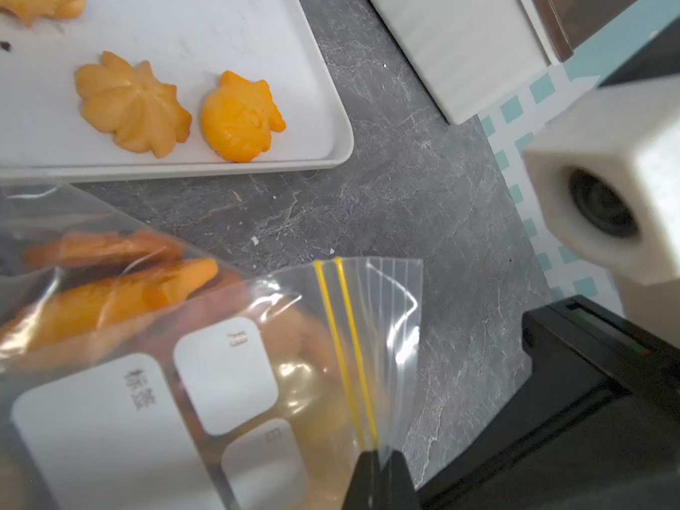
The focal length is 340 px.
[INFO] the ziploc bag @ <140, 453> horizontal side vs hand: Left
